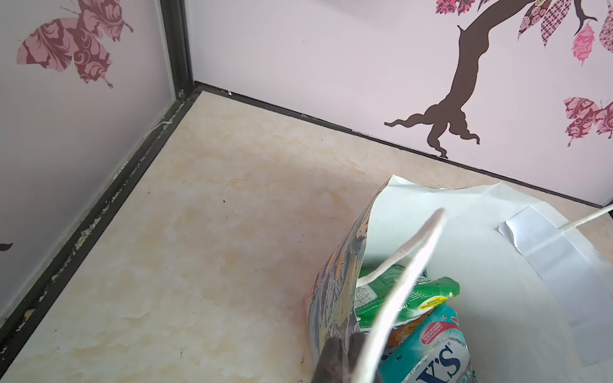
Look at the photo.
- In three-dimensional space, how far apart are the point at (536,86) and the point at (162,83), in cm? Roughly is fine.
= 79
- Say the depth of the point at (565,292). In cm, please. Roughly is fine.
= 20
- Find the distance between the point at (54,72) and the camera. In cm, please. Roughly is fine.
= 37
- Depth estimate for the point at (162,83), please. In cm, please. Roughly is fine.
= 60
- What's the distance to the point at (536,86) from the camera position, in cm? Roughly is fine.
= 55
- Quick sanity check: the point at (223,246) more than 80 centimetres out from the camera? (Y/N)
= N
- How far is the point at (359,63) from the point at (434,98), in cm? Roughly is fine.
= 19
